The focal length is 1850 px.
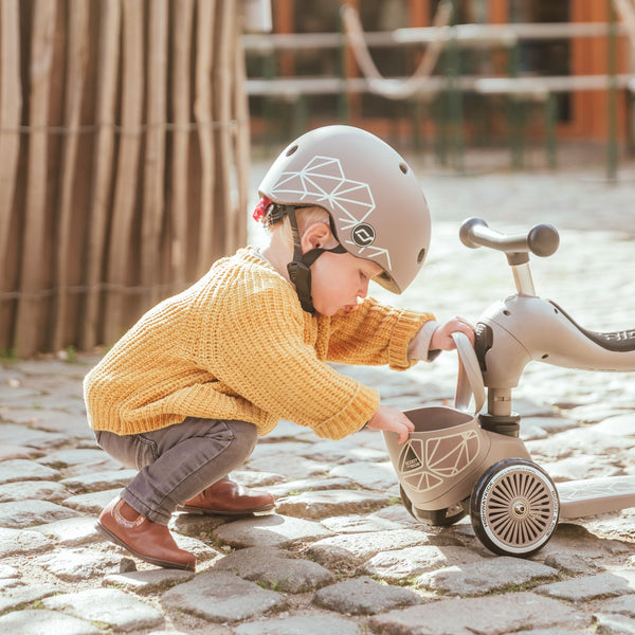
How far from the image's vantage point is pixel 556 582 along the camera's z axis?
4.02m

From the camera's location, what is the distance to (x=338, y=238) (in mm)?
4246

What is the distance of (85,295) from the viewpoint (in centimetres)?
785

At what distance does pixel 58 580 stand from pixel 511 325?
121cm

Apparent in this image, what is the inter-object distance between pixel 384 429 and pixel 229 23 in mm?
4318

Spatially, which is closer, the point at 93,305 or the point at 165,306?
the point at 165,306

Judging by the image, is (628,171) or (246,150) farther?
(628,171)

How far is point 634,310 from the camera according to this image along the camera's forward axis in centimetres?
872

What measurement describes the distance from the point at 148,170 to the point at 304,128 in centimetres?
1272

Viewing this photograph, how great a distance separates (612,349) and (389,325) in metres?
0.61

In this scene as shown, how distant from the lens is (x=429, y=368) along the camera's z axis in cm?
760

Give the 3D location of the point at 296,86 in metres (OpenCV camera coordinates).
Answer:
(-0.24, -2.69, 21.57)

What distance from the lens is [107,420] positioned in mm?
4395

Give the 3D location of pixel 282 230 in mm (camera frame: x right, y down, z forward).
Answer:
(-85, -208, 4414)

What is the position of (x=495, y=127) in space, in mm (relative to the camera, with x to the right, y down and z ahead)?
(2292, -2442, 23797)

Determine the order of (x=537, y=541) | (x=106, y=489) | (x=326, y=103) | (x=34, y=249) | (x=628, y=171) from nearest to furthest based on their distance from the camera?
1. (x=537, y=541)
2. (x=106, y=489)
3. (x=34, y=249)
4. (x=628, y=171)
5. (x=326, y=103)

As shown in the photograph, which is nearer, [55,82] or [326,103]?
[55,82]

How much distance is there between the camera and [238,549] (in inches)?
174

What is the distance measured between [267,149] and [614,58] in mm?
5728

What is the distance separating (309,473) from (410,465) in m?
1.13

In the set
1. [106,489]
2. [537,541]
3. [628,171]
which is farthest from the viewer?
[628,171]

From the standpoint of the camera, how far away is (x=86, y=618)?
3701 mm

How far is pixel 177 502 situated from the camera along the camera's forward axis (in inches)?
167
